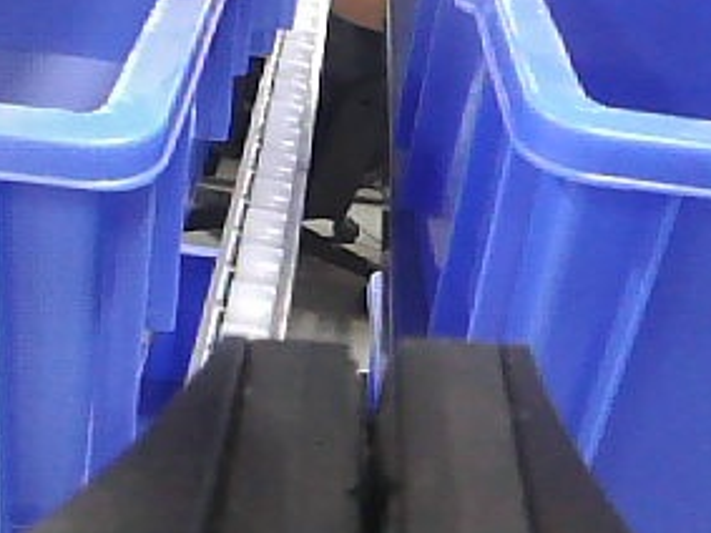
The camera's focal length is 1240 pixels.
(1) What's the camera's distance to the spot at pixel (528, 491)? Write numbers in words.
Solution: ten centimetres
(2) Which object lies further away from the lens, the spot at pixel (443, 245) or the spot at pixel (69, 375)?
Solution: the spot at pixel (443, 245)
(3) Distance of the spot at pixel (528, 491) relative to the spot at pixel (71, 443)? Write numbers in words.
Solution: thirty centimetres
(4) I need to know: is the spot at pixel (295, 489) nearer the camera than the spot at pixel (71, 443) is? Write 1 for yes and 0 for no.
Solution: 1
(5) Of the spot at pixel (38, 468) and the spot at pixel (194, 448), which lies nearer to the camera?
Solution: the spot at pixel (194, 448)
